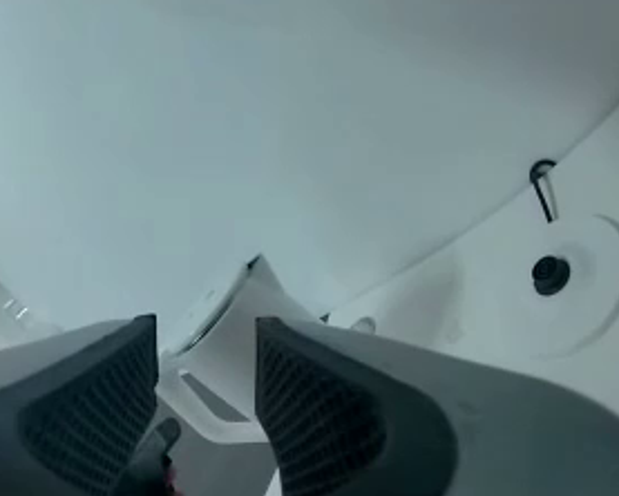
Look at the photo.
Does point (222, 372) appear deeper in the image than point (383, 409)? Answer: yes
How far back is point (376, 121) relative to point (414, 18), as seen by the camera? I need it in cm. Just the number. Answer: 8.6
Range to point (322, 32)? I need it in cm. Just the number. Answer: 34.5
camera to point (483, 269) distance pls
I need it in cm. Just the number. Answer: 41.1
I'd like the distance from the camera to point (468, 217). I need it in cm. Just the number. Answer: 46.3
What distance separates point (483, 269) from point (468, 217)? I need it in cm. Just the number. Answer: 8.3
